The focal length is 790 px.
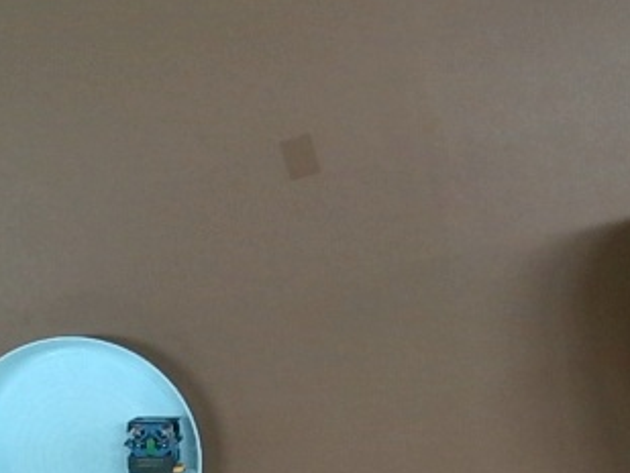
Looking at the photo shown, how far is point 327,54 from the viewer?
60.4 cm

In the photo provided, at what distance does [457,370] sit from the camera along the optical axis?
59.0cm

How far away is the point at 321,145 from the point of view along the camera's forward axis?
60.2 cm

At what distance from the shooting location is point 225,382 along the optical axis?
60.0 cm

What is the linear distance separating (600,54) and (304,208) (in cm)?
25.1

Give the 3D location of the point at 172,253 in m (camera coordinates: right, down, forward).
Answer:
(-0.105, 0.014, 0.605)

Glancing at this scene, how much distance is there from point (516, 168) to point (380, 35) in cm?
14.1

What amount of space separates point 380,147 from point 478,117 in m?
0.077

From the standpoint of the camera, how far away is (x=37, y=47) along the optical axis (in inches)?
24.23

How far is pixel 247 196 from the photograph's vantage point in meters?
0.604

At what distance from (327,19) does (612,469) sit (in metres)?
0.405

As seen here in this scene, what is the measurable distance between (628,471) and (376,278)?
0.249m

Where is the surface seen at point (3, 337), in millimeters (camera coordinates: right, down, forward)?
(-231, 77, 610)

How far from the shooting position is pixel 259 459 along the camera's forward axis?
59.6 centimetres

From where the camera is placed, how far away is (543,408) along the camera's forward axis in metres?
0.585

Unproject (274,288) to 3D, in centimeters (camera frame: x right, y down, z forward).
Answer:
(-2.9, 4.0, 60.0)

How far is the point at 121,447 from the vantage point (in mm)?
600

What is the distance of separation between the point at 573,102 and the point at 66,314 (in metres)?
0.412
